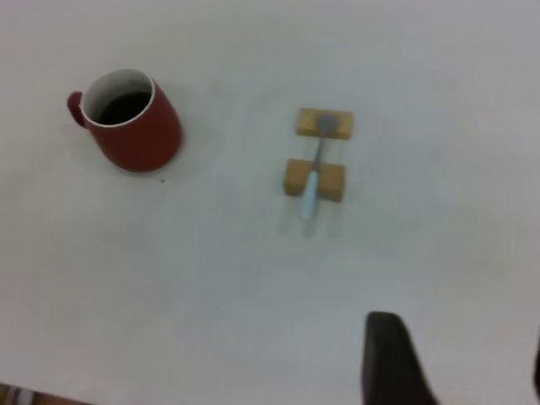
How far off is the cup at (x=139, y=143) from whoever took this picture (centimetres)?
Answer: 53.7cm from the camera.
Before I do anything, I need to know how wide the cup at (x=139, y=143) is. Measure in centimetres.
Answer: Looks like 11.3cm.
